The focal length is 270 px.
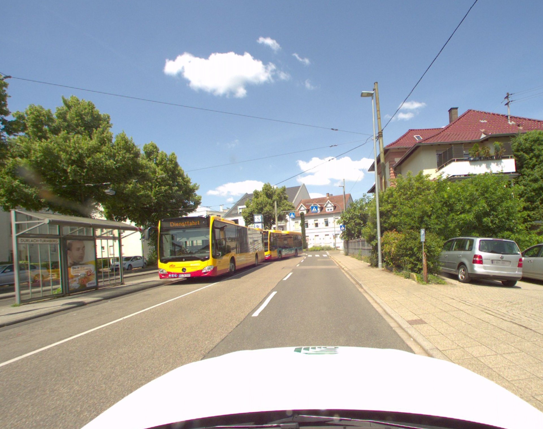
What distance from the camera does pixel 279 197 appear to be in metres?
44.8

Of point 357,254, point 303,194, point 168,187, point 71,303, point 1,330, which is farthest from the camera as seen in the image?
point 303,194

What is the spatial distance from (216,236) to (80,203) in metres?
17.5

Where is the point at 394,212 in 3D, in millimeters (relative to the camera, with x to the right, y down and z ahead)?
(6056, -103, 12739)

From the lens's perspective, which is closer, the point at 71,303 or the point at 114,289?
the point at 71,303

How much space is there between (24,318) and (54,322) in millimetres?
1001

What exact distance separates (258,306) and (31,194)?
2248 cm

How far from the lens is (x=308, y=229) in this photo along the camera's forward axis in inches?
2554

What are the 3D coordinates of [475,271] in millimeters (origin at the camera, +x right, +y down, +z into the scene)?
(6630, 1794, 7913)

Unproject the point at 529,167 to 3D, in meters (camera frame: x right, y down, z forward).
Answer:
(14.24, -2.63, 13.52)

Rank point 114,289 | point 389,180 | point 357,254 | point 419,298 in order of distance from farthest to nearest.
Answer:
point 357,254 > point 389,180 > point 114,289 > point 419,298

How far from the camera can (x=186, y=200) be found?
3697 centimetres

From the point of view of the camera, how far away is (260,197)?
43866 millimetres

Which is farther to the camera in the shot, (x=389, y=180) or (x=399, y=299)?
(x=389, y=180)

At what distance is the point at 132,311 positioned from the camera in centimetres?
745

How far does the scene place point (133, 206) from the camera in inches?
1139

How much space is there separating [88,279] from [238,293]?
6.02 metres

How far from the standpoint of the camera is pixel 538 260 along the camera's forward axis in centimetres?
894

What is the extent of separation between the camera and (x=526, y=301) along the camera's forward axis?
5434 millimetres

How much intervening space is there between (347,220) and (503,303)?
2175 cm

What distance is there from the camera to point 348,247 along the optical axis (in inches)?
1082

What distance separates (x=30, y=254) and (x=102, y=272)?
2.73m

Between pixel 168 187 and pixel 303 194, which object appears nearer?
pixel 168 187
